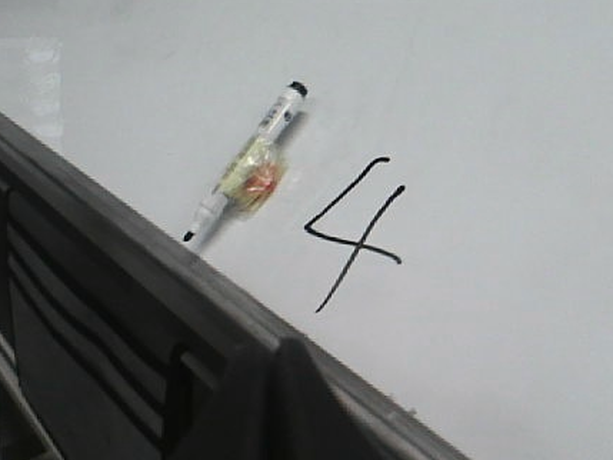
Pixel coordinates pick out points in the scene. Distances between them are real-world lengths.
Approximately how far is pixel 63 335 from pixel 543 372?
1.952ft

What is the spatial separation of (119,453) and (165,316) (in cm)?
23.1

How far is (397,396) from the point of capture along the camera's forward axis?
34.7 cm

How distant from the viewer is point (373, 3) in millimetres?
508

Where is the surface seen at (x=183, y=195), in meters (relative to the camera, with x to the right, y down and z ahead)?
(-0.089, -0.025, 0.503)

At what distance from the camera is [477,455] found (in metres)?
0.316

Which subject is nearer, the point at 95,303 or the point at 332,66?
the point at 332,66

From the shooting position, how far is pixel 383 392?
352mm

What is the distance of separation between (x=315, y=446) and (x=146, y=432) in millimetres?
616

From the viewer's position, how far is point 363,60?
0.483 m

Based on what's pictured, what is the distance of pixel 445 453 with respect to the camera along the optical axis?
1.053ft

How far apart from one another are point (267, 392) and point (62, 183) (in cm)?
53.2

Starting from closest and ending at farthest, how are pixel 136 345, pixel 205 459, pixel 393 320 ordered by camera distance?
pixel 205 459 → pixel 393 320 → pixel 136 345

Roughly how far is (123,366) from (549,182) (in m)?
0.453

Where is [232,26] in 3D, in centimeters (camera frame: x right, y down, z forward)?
(-6.3, -17.2, 58.3)

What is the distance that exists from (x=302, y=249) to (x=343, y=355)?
7.8cm

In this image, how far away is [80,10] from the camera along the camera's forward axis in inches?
29.01

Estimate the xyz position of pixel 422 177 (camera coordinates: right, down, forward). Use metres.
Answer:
(0.067, -0.030, 0.409)

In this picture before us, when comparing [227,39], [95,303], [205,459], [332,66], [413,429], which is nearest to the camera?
[205,459]

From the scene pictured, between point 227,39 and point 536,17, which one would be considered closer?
point 536,17

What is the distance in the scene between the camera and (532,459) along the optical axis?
1.002ft

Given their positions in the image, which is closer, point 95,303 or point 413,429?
point 413,429

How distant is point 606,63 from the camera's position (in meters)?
0.388
